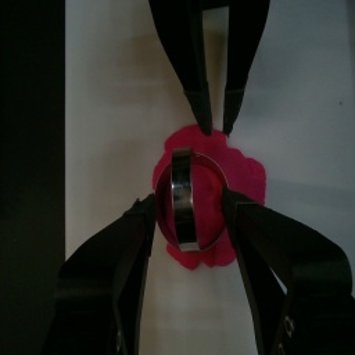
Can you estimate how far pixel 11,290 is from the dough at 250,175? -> It comes to 10 inches.
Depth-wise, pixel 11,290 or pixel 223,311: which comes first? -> The closer one is pixel 223,311.
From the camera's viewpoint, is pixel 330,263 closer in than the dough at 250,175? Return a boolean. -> true
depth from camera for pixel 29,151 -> Estimated at 9 inches.
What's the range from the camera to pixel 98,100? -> Maybe 9 inches.
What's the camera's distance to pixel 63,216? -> The depth is 9 inches.
